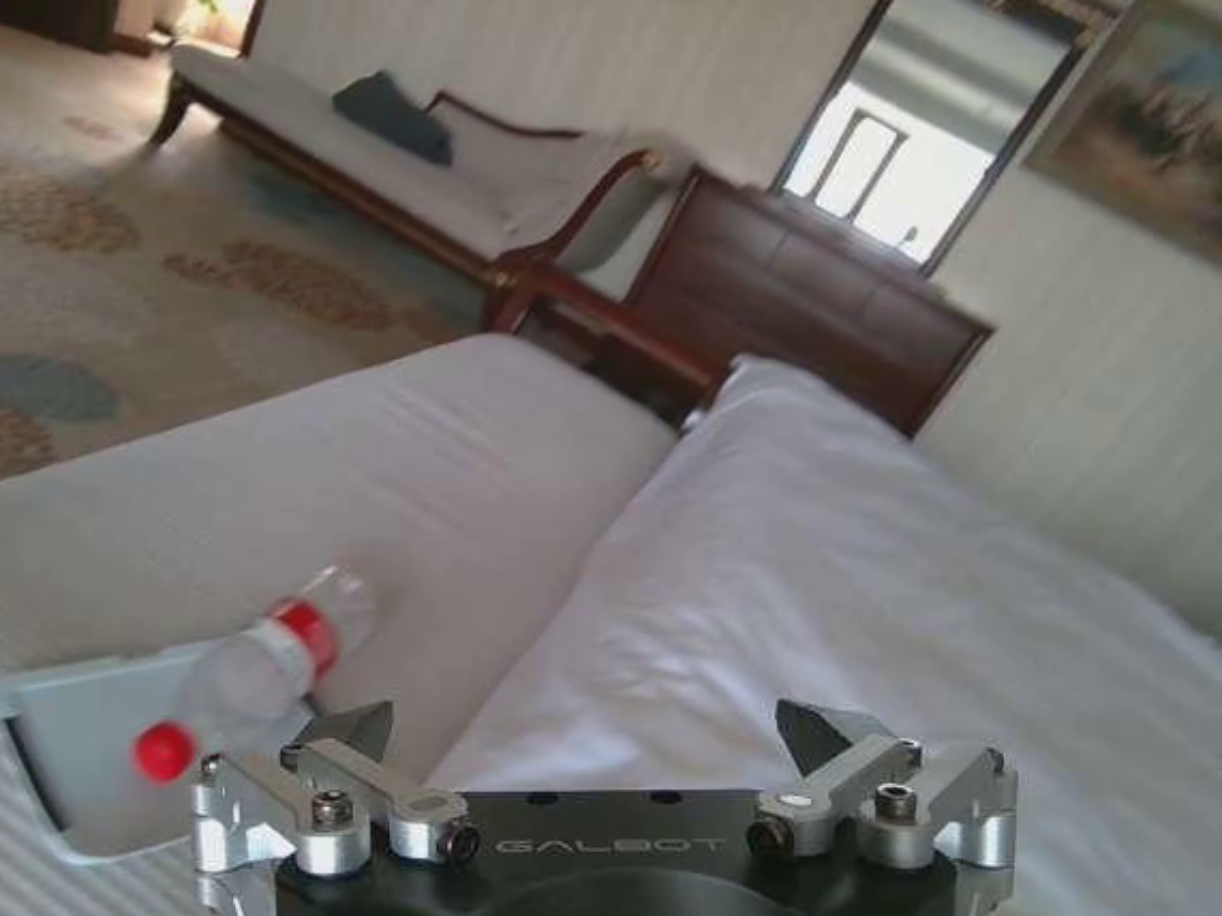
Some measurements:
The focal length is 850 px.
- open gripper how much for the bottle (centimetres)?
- ~6.4 centimeters
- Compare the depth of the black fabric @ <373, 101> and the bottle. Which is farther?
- The black fabric
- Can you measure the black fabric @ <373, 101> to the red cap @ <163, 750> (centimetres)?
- ~335.0 centimeters
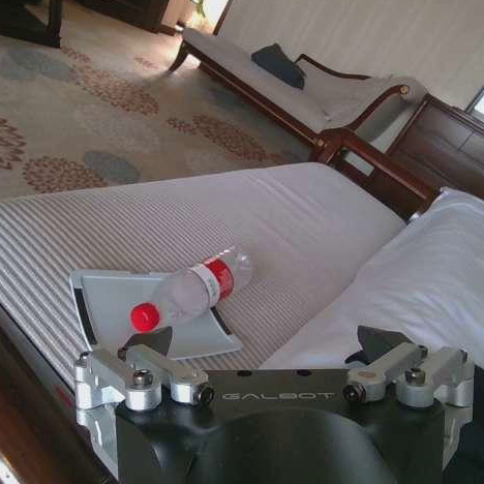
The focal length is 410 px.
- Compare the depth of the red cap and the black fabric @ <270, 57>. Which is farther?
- The black fabric
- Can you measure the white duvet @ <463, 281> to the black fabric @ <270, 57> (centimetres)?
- ~314.5 centimeters
